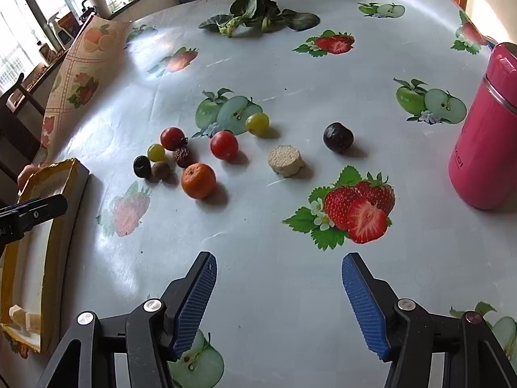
Question: Suppose the right side of the image were blacked out. Would the pink flask be hidden?
Answer: yes

Question: If this photo were printed across a two-page spread, which page would the pink flask be on, right or left?
Answer: right

